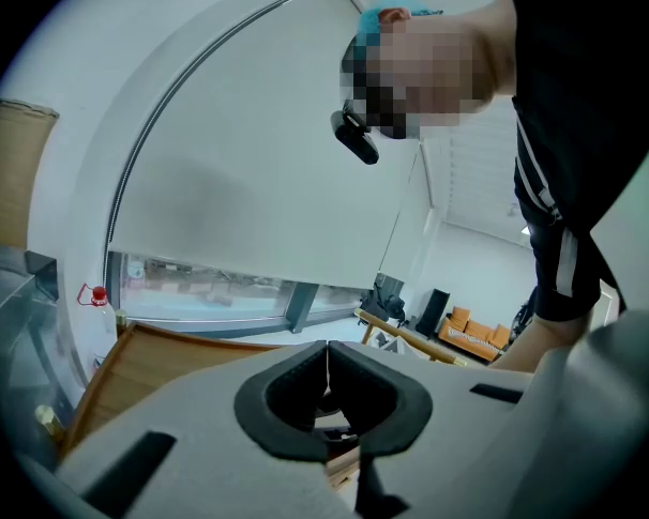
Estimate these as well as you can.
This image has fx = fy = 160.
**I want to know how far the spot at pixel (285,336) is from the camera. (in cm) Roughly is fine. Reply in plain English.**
The estimated depth of the spot at pixel (285,336) from the camera is 88 centimeters.

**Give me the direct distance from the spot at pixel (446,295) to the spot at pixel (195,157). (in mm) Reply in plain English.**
The distance of the spot at pixel (446,295) from the spot at pixel (195,157) is about 4052 millimeters.

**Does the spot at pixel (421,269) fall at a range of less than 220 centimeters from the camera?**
no

